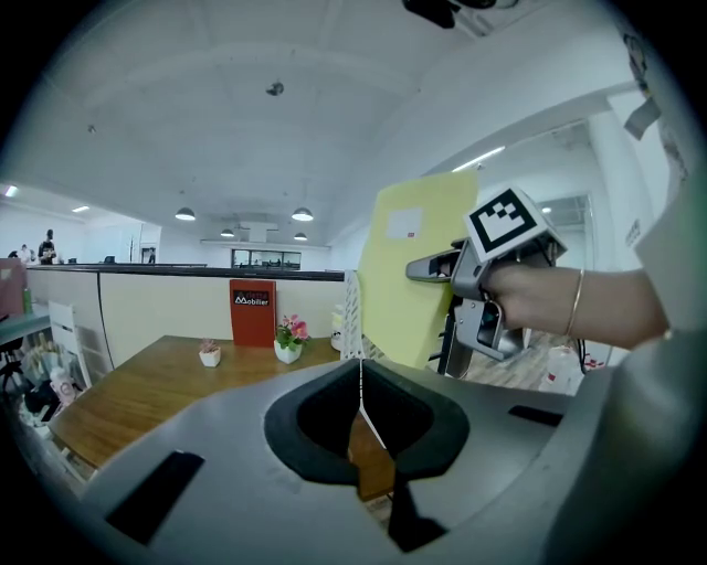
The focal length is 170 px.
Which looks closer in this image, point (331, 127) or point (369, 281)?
point (369, 281)

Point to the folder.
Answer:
(400, 304)

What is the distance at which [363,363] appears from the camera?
0.100m

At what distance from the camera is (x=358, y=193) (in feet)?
11.014

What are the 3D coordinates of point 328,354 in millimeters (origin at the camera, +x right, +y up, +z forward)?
(-99, -267, 560)

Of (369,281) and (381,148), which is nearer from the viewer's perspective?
(369,281)

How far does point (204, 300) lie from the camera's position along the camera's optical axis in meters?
0.523

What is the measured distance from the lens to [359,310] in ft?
1.132

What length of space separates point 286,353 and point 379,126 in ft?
10.802

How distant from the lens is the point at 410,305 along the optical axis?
244 millimetres

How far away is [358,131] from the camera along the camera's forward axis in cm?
227.7

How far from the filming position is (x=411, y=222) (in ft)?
0.910

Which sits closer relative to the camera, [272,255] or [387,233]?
[387,233]

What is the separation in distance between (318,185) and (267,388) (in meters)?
4.662

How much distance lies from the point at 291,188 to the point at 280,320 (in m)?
4.403

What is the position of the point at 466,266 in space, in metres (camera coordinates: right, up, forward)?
(0.108, 0.013, 0.146)

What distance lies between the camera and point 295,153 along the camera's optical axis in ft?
9.137

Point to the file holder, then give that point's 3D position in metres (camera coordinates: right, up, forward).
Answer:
(351, 321), at (-0.011, -0.097, 0.378)

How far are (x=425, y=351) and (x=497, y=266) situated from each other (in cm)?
14.7
